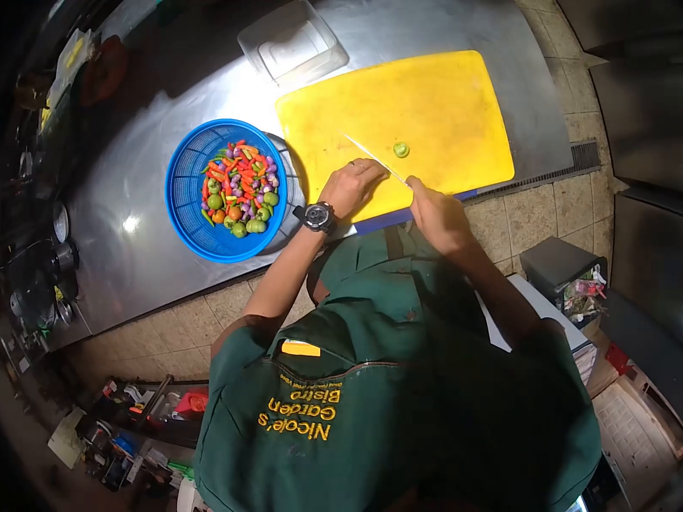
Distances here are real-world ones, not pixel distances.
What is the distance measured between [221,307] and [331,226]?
4.961ft

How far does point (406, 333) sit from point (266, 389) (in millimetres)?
151

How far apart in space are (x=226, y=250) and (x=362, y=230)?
0.287 meters

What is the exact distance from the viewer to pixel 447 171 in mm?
472

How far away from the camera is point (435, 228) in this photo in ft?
1.246

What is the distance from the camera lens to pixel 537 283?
1.150 metres

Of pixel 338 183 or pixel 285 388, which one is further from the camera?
pixel 338 183

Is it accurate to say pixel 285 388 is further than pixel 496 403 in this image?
Yes

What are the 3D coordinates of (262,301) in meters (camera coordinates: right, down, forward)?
(-0.122, 0.069, 0.387)

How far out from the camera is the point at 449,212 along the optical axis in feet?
1.218

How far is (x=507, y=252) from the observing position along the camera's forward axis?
1321 mm

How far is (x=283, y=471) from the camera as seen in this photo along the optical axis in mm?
153

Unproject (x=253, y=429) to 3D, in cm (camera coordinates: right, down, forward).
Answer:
(-8.3, 15.5, 18.9)

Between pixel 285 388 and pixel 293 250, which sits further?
pixel 293 250

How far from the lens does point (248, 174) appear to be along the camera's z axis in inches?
19.62

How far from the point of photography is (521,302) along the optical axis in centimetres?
34.7

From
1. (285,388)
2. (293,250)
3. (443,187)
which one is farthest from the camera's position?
(443,187)

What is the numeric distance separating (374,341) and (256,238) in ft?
1.174

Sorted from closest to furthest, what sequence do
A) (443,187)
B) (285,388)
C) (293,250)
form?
(285,388)
(293,250)
(443,187)

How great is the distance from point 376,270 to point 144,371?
3.115m

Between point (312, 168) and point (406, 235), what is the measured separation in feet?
0.744

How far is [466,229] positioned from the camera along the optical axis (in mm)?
367

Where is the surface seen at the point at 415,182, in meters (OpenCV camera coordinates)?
(0.119, -0.121, 0.403)
